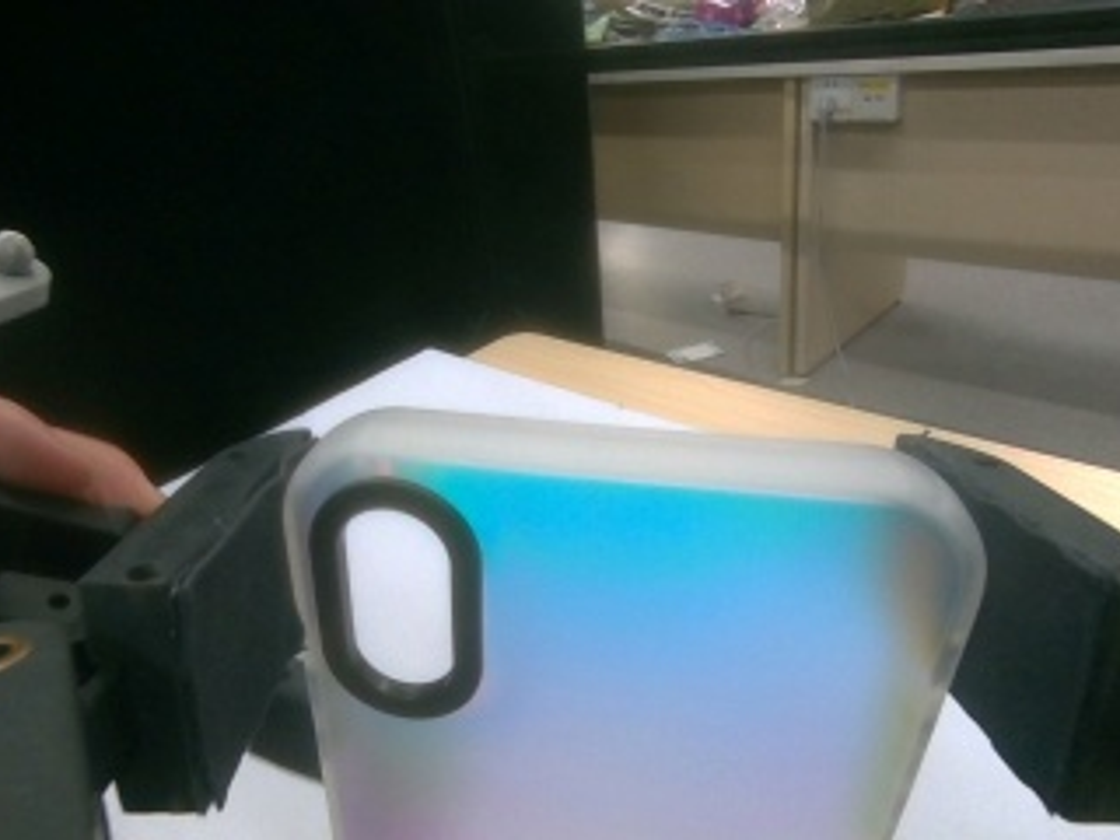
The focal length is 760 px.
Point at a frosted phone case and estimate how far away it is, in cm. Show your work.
Location: (635, 656)
Opposite edges: (306, 624), (967, 624)
Span in the image = 967 − 306 = 661 px
Physical span ≈ 6.9 cm
Distance from the camera = focal length × physical span / span in the image = 760 × 6.9 / 661 = 7.9 cm
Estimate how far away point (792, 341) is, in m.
1.79
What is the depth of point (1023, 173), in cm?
133.0
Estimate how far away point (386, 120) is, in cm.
133.3
